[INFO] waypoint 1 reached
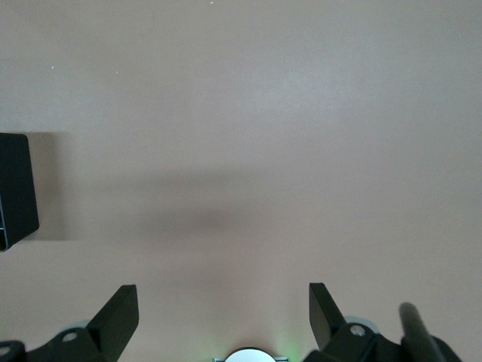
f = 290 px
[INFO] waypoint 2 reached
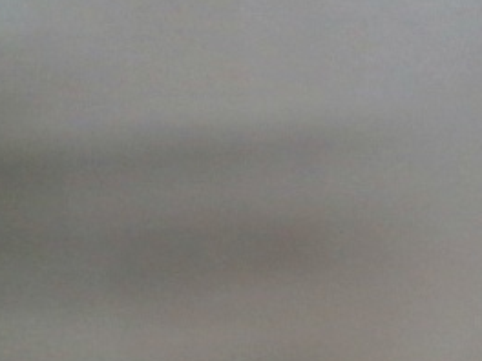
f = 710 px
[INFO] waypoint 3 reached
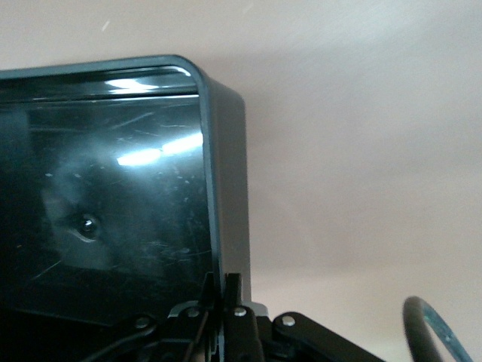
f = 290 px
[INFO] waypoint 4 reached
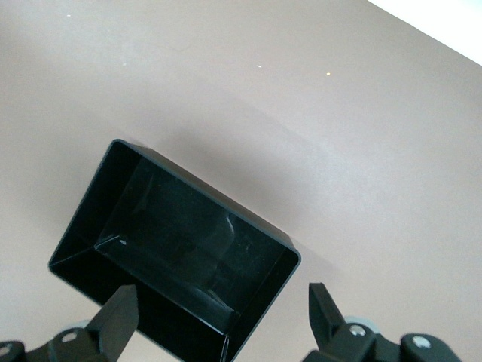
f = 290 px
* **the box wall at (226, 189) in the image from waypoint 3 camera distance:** 13.3 cm
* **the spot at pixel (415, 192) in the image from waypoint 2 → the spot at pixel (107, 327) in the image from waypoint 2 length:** 33.0 cm
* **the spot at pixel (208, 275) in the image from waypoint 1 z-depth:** 69.2 cm
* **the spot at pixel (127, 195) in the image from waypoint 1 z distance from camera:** 66.4 cm
